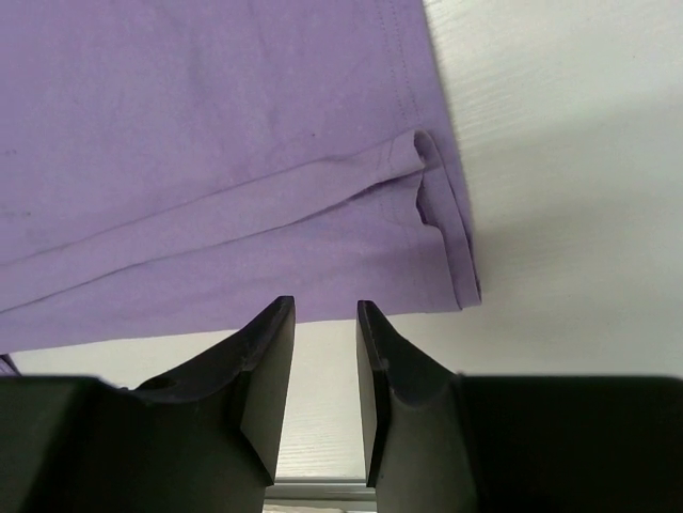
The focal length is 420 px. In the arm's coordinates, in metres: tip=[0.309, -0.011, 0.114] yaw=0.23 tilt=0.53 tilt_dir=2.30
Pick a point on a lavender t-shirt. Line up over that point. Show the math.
Lavender t-shirt: pixel (211, 157)
Where the gripper would land: (380, 220)
Error right in the picture: about -0.105 m
Error up in the picture: about 0.031 m
Picture right, in the arm's axes = (cos(yaw), sin(yaw)) = (cos(0.23), sin(0.23)) = (0.974, 0.228)
Picture up, in the arm's axes = (-sin(yaw), cos(yaw)) = (-0.228, 0.974)
Move = error right * picture right + error up * picture up = -0.105 * (0.974, 0.228) + 0.031 * (-0.228, 0.974) = (-0.109, 0.006) m
Goal = tip + move = (0.309, -0.011) + (-0.109, 0.006) = (0.200, -0.005) m
Distance to move = sqrt((-0.109)^2 + 0.006^2) = 0.109 m
Already lined up (within 0.02 m)? 0.109 >= 0.02, so no
